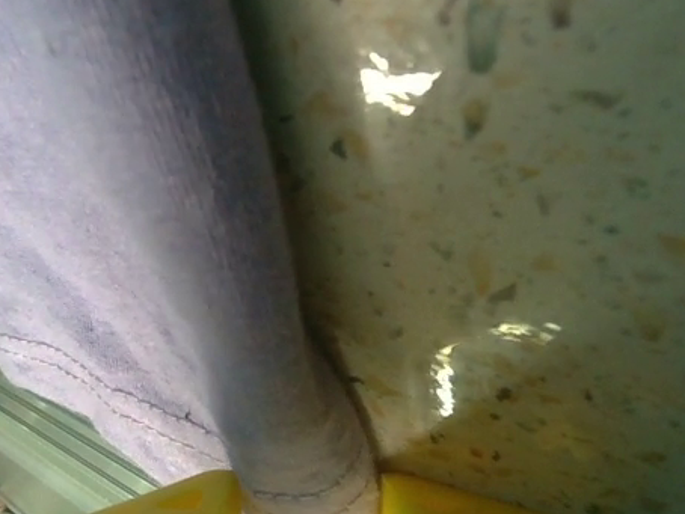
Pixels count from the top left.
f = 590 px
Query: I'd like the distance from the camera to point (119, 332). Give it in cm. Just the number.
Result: 10.0
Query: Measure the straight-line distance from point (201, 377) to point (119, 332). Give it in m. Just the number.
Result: 0.033
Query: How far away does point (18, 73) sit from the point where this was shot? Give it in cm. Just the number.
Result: 6.7
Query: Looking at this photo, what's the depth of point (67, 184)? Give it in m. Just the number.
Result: 0.081
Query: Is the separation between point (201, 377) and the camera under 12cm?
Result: Yes
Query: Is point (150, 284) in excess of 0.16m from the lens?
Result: No
